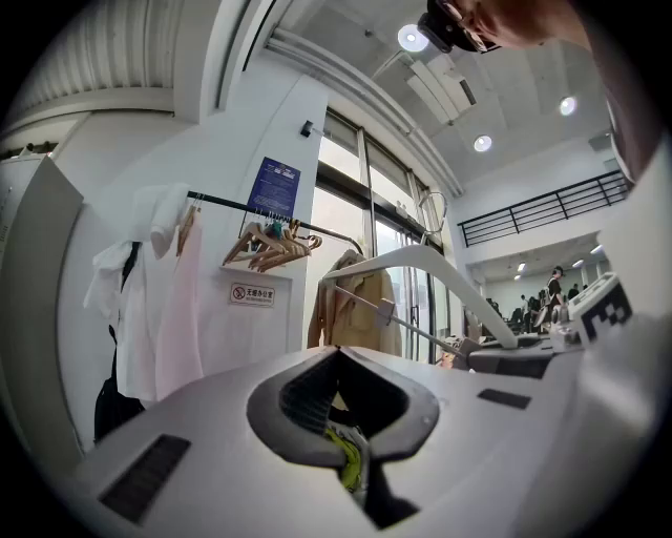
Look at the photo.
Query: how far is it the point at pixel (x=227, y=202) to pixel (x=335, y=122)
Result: 321.0 centimetres
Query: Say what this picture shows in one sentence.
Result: A wide-angle view from a gripper or wrist camera shows a bright, high-ceilinged room with clothes and wooden hangers on a black rail, a tan jacket by tall windows, and people in the background.
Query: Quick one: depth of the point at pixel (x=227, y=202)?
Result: 53.5 centimetres
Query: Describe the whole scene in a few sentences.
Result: The fisheye view looks over a grey device with a dark opening in the foreground, through which something yellow-green is visible. On the left, white and pink garments and wooden hangers hang from a black rail against a white wall that has a blue sign and a no-smoking sign, with a tan jacket near the tall windows. On the right, people and a black-and-white patterned marker can be seen below a balcony with a black railing, and part of a person's arm reaches in at the top.
